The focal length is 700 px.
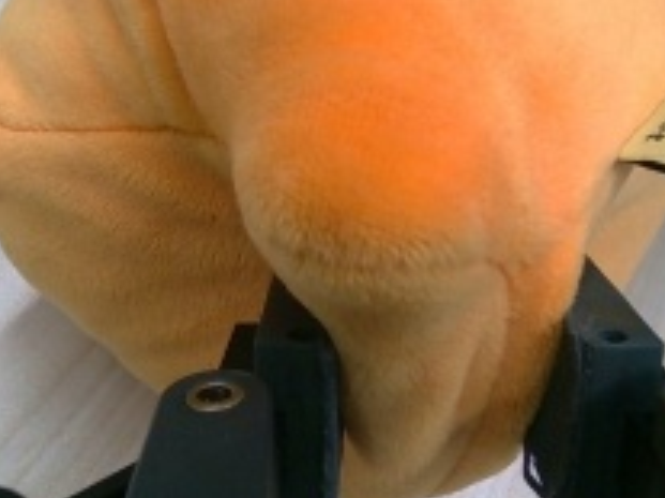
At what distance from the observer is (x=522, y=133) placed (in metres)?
0.074

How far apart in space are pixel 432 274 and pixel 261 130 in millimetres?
23

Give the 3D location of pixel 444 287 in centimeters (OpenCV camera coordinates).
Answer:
(1.2, 0.4, 7.1)

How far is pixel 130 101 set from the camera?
0.299 ft

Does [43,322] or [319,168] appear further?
[43,322]

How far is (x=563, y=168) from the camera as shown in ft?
0.251

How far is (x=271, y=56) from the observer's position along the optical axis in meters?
0.075

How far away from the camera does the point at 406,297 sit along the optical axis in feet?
0.233

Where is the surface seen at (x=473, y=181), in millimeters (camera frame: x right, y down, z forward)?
(14, -7, 70)

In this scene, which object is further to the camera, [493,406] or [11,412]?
[11,412]

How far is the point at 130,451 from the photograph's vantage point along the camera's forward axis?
14.6 centimetres

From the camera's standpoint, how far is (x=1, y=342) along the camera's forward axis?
0.493 feet

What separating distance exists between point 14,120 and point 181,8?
0.031 metres

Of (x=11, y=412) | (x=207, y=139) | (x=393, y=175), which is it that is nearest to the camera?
(x=393, y=175)

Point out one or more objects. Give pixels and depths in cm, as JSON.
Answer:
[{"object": "plush", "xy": [393, 110], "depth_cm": 6.9}]

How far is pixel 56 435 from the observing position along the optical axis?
14.4cm

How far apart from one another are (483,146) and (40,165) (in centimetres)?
5.9
